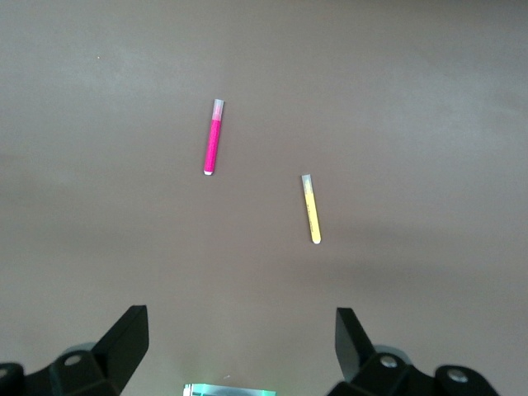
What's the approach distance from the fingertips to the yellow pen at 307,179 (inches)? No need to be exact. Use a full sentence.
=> The along-axis distance from the fingertips to the yellow pen at 307,179 works out to 17 in.
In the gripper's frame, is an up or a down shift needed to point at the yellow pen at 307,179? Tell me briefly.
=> The gripper should go up.
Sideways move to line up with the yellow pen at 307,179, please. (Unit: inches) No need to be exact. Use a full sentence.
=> In the left-right direction, the yellow pen at 307,179 is displaced from the claw by 4 in to the right.
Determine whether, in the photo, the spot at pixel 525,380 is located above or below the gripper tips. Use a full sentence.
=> The spot at pixel 525,380 appears below the gripper tips in the photo.
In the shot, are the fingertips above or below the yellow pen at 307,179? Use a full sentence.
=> In the shot, the fingertips are below the yellow pen at 307,179.
